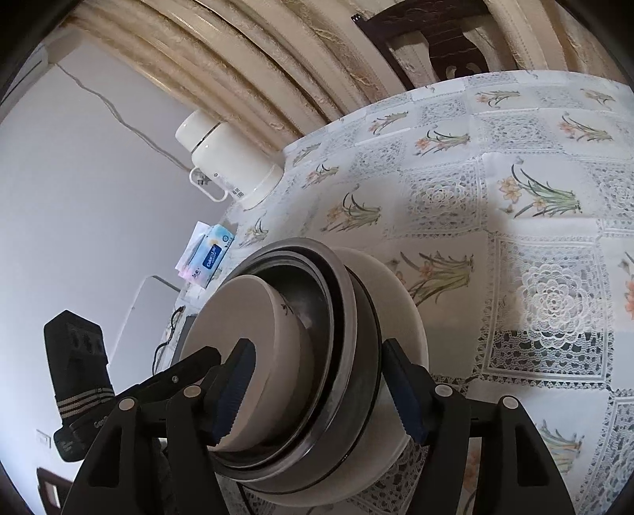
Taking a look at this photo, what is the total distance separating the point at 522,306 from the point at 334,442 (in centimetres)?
13.4

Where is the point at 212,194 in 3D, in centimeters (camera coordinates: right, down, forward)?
(-22.4, -17.7, 45.7)

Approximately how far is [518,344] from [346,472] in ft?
0.394

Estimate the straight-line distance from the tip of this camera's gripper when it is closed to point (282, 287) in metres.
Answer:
0.053

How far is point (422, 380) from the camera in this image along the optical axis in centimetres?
7.9

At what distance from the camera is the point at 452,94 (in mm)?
268

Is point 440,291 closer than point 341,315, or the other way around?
point 341,315

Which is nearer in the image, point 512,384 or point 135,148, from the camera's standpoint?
point 512,384

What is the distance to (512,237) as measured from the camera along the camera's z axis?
136mm

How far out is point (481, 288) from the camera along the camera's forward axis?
13.8cm

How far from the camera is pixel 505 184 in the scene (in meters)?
0.156

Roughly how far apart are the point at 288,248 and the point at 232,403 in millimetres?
104

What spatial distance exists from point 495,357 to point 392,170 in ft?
0.769

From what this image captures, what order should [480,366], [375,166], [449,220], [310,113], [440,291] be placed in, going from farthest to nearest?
[310,113], [375,166], [449,220], [440,291], [480,366]

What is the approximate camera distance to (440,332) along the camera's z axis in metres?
0.144

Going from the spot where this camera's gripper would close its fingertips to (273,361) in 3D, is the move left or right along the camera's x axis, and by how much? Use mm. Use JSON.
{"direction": "left", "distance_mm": 21}

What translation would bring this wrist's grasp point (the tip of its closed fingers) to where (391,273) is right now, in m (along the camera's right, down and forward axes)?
(0.044, -0.040, 0.019)

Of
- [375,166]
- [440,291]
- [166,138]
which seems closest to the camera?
[440,291]

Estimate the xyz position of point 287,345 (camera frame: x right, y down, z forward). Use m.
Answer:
(-0.015, 0.030, 0.109)

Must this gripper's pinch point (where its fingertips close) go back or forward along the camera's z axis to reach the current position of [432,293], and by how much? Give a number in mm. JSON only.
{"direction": "forward", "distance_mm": 33}

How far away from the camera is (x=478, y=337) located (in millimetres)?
124

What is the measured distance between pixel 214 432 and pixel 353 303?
78 millimetres

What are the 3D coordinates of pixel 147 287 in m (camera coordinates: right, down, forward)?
(-0.707, 0.037, 0.830)

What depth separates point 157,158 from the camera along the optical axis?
31.49 inches

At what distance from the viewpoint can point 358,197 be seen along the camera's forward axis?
0.277 meters

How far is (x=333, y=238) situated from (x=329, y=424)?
208 millimetres
